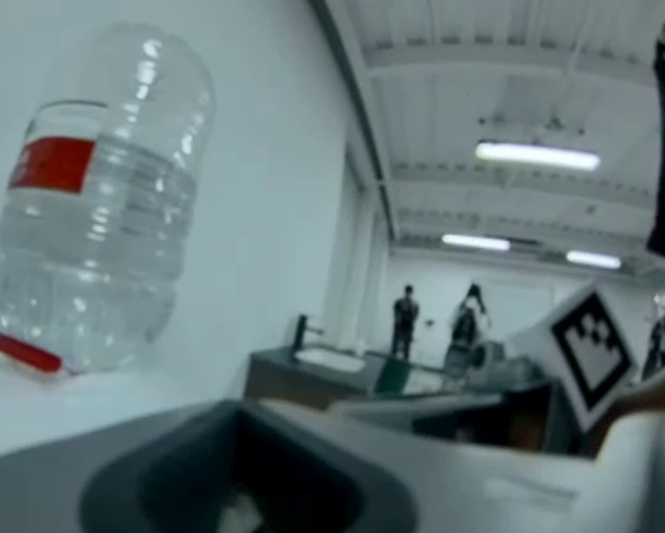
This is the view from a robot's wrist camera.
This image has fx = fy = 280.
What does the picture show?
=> A tilted view of a white room with a large clear bottle on the left, a dark grey recess in front, a black-and-white square marker on the right, and people standing in the background under ceiling lights.
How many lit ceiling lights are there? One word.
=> Three
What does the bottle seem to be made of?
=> Clear plastic
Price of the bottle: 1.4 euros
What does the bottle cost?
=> 1.4 euros
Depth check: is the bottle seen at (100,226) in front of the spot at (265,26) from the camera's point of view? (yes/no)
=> yes
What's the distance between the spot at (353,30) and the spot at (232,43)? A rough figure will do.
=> 116 centimeters
